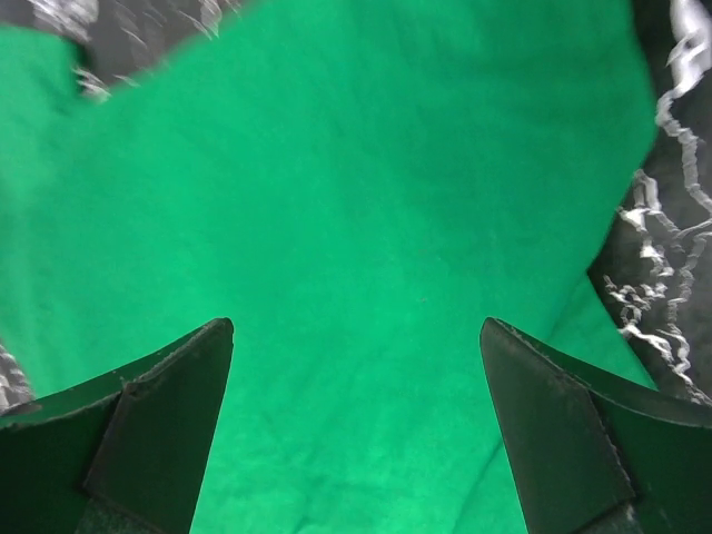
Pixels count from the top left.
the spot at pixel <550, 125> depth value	23 cm
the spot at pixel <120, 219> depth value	36 cm
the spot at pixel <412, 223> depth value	27 cm
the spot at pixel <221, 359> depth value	14 cm
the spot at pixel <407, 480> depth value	32 cm
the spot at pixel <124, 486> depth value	8 cm
